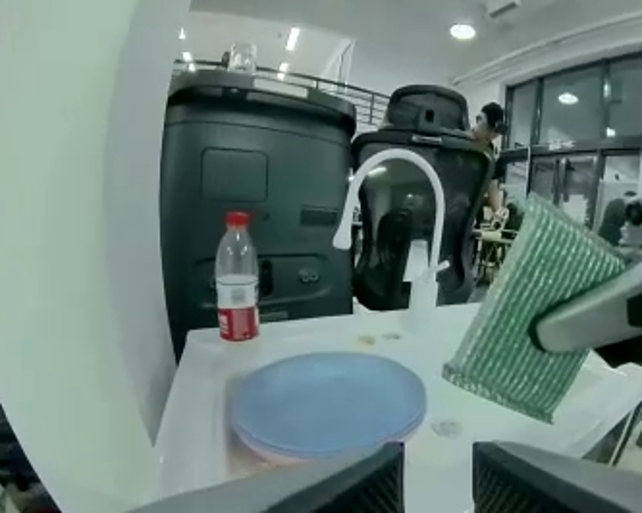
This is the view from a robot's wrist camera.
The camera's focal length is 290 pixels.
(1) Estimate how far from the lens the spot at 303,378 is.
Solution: 441 millimeters
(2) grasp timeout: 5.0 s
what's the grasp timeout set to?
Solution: The grasp timeout is set to 5.0 s.
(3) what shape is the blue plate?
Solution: Round
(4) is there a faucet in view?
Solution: Yes, a white one
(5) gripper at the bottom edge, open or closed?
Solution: Open
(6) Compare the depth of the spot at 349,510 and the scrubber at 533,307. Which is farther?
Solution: the scrubber at 533,307
